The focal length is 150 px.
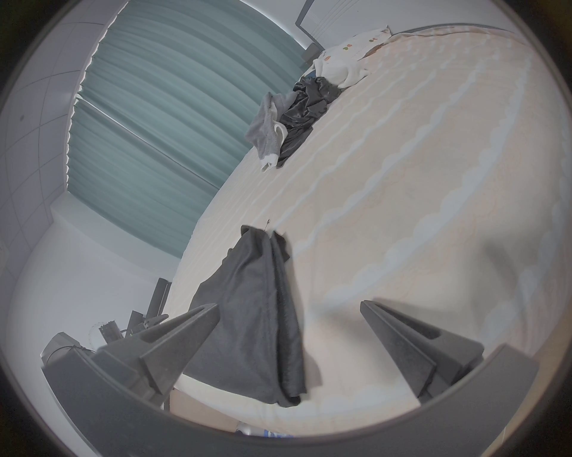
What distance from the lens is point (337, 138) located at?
0.773 ft

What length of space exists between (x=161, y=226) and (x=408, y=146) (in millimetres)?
2637

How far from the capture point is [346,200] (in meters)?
0.158

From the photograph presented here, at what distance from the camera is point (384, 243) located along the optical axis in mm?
106

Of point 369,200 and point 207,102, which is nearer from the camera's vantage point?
point 369,200

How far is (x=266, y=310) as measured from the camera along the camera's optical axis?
14.4 centimetres

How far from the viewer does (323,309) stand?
11.7 cm

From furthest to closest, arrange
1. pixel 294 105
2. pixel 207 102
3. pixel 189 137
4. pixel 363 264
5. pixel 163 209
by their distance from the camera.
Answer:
pixel 163 209
pixel 189 137
pixel 207 102
pixel 294 105
pixel 363 264

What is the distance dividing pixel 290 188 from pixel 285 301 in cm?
19.2

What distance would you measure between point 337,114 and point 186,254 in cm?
122.4

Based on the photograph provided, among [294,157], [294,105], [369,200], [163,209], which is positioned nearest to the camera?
[369,200]

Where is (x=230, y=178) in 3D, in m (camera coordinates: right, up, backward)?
(-0.427, 0.388, -1.126)

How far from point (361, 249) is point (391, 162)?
9.8 cm

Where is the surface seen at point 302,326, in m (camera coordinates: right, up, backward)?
(0.015, -0.087, -0.122)

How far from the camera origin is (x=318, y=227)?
0.171 metres

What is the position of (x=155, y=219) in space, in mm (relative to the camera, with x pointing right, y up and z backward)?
(-1857, 130, -1802)

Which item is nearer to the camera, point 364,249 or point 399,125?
point 364,249

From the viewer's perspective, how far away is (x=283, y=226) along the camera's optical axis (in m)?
0.227

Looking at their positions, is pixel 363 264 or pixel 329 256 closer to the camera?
pixel 363 264

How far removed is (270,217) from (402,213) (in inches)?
8.12

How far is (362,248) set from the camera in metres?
0.119

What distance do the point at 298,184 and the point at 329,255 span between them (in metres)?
0.152

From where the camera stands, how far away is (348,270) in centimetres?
11.9
